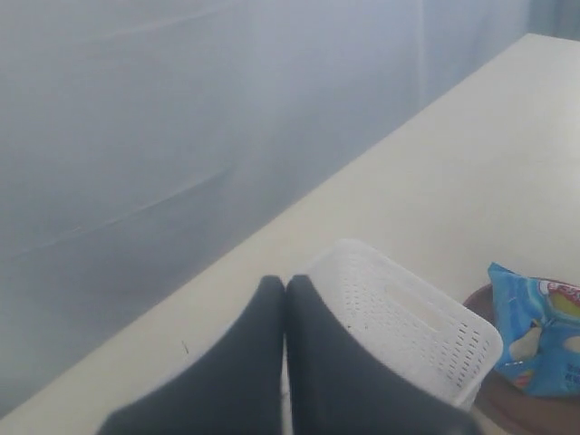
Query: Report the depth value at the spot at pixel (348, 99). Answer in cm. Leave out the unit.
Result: 86.5
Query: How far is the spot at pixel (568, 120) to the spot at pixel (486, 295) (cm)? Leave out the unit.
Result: 34.6
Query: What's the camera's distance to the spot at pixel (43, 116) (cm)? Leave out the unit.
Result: 53.9
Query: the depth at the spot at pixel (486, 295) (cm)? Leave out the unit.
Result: 40.6
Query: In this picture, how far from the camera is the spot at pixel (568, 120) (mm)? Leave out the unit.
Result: 611
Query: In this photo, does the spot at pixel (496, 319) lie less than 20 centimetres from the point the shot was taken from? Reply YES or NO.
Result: NO
